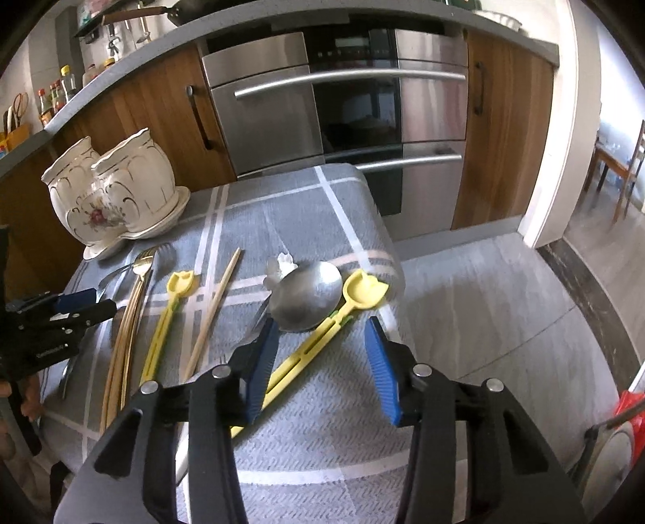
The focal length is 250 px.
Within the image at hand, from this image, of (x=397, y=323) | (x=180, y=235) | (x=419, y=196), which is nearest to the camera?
(x=397, y=323)

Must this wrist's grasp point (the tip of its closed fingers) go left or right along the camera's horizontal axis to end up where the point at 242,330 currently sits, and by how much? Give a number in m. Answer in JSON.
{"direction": "left", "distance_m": 0.050}

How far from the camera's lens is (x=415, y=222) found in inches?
27.34

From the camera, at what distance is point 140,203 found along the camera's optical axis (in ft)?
0.655

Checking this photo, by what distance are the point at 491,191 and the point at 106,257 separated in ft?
3.203

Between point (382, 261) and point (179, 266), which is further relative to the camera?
point (179, 266)

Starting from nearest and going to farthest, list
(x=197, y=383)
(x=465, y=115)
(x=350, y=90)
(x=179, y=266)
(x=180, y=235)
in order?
(x=197, y=383), (x=179, y=266), (x=180, y=235), (x=350, y=90), (x=465, y=115)

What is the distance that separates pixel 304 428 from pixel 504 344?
736 mm

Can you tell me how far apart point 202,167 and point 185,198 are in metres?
0.289

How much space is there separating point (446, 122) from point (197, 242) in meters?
0.605

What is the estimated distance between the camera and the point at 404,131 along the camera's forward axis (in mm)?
497

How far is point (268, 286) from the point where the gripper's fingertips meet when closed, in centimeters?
5.8

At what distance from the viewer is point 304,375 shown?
0.404 ft

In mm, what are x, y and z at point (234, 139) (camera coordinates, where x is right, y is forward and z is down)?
(-179, 453, -262)

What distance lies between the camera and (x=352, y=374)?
119 millimetres

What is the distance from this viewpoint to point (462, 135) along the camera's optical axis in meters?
0.510

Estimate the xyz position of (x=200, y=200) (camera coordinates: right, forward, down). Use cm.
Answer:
(-15.1, 28.3, -8.1)

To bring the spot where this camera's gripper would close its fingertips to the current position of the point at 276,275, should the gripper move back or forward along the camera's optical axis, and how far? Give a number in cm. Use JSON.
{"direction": "forward", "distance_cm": 4.2}

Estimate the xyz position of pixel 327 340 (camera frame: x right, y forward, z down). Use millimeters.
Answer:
(4, 130, 41)

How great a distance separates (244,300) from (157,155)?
0.618 ft

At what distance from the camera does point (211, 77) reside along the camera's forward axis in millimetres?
346

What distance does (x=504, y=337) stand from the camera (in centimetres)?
57.3

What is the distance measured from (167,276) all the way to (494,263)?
97.1 centimetres

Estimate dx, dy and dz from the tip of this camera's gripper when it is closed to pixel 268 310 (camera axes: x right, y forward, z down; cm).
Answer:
(-3.4, 2.4, -0.7)

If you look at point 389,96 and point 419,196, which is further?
point 419,196

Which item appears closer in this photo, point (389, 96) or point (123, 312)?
point (123, 312)

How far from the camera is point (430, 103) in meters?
0.447
